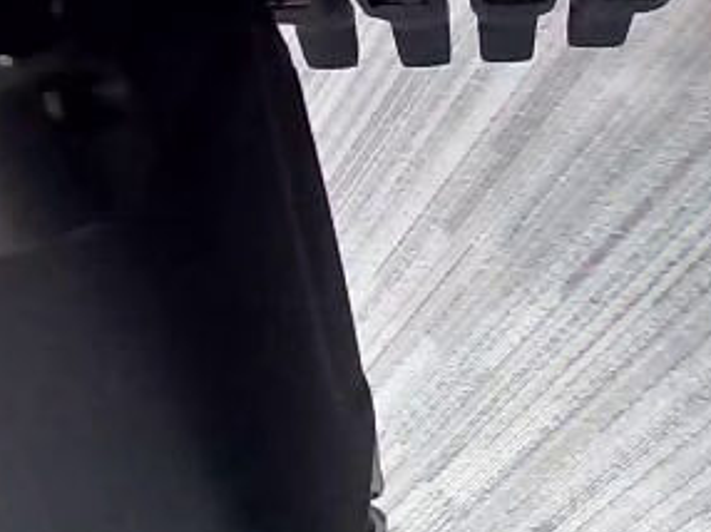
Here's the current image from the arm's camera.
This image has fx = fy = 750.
Question: Point (694, 349) further away than point (473, 279)?
Answer: No

Question: Point (635, 309) further away than point (433, 441)?
Answer: No

Question: Point (657, 244) further away than point (90, 326)?
Answer: Yes

Question: Depth to point (677, 500), please.
Answer: 60.3cm

